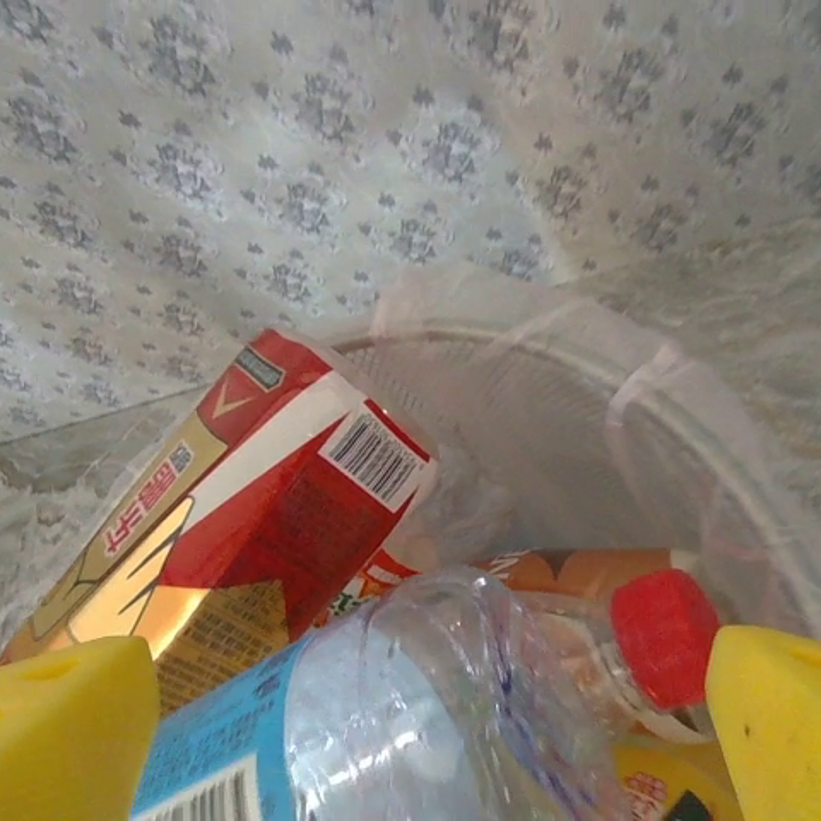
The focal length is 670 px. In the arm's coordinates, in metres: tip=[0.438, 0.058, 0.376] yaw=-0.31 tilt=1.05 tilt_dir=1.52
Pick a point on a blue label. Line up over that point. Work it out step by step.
Blue label: pixel (238, 726)
Spot straight below the gripper: (524, 701)
Error right in the picture ≈ -0.047 m
Error up in the picture ≈ -0.004 m
Picture right, in the arm's axes = (cos(yaw), sin(yaw)) = (cos(-0.31), sin(-0.31)) = (0.952, -0.305)
Picture up, in the arm's axes = (-sin(yaw), cos(yaw)) = (0.305, 0.952)
Move = error right * picture right + error up * picture up = -0.047 * (0.952, -0.305) + (-0.004) * (0.305, 0.952) = (-0.046, 0.011) m
Goal = tip + move = (0.438, 0.058) + (-0.046, 0.011) = (0.392, 0.069) m
Distance to move = sqrt((-0.046)^2 + 0.011^2) = 0.047 m
Lined up to begin with (within 0.02 m)? 0.047 >= 0.02, so no
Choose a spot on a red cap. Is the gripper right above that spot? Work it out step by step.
Red cap: pixel (666, 638)
Spot straight below the gripper: (524, 701)
Error right in the picture ≈ 0.023 m
Error up in the picture ≈ 0.018 m
Picture right, in the arm's axes = (cos(yaw), sin(yaw)) = (cos(-0.31), sin(-0.31)) = (0.952, -0.305)
Picture up, in the arm's axes = (-sin(yaw), cos(yaw)) = (0.305, 0.952)
Move = error right * picture right + error up * picture up = 0.023 * (0.952, -0.305) + 0.018 * (0.305, 0.952) = (0.027, 0.010) m
Goal = tip + move = (0.438, 0.058) + (0.027, 0.010) = (0.465, 0.068) m
Distance to move = sqrt(0.027^2 + 0.010^2) = 0.029 m
Lined up (within 0.02 m)? 0.029 >= 0.02, so no
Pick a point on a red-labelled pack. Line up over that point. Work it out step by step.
Red-labelled pack: pixel (277, 488)
Spot straight below the gripper: (524, 701)
Error right in the picture ≈ -0.067 m
Error up in the picture ≈ 0.061 m
Picture right, in the arm's axes = (cos(yaw), sin(yaw)) = (cos(-0.31), sin(-0.31)) = (0.952, -0.305)
Picture up, in the arm's axes = (-sin(yaw), cos(yaw)) = (0.305, 0.952)
Move = error right * picture right + error up * picture up = -0.067 * (0.952, -0.305) + 0.061 * (0.305, 0.952) = (-0.045, 0.079) m
Goal = tip + move = (0.438, 0.058) + (-0.045, 0.079) = (0.393, 0.137) m
Distance to move = sqrt((-0.045)^2 + 0.079^2) = 0.091 m
Lined up to begin with (within 0.02 m)? 0.091 >= 0.02, so no
